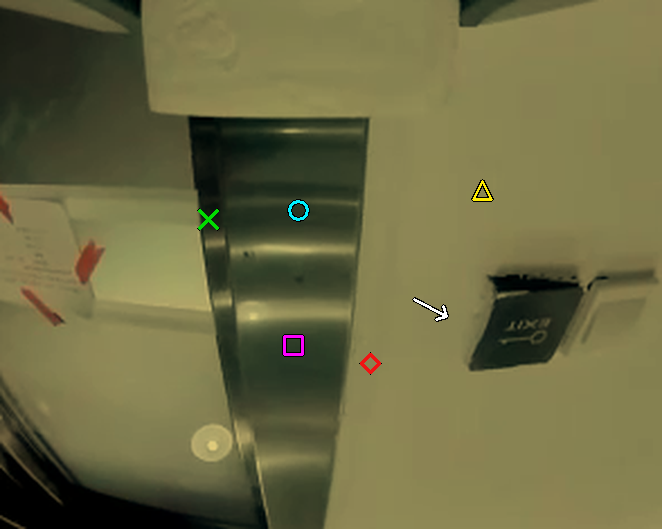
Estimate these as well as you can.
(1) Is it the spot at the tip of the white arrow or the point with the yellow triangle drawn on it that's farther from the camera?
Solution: the spot at the tip of the white arrow
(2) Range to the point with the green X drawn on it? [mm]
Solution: 411 mm
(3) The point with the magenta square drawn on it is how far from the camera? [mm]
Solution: 227 mm
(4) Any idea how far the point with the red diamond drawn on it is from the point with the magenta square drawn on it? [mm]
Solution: 99 mm
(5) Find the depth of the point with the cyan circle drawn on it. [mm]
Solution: 174 mm
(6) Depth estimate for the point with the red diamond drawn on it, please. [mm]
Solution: 300 mm
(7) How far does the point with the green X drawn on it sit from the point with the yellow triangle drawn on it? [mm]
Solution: 324 mm
